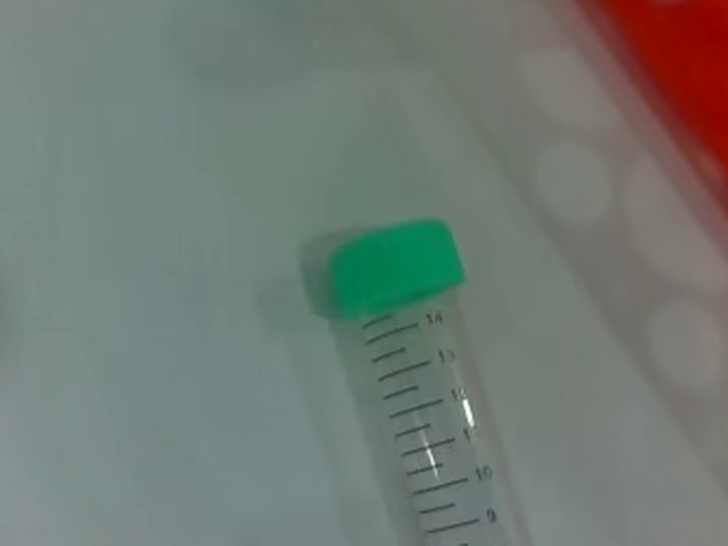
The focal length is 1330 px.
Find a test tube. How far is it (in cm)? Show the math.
Position in the image: (396, 276)
Edge pixels: (399, 500), (503, 474)
Span in the image = √((503 − 399)² + (500 − 474)²) = 107 px
Actual span ≈ 1.7 cm
Depth = focal length × actual span / span in the image = 1330 × 1.7 / 107 = 21.1 cm
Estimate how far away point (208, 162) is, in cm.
22.2
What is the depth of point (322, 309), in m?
0.221
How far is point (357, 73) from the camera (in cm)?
23.8
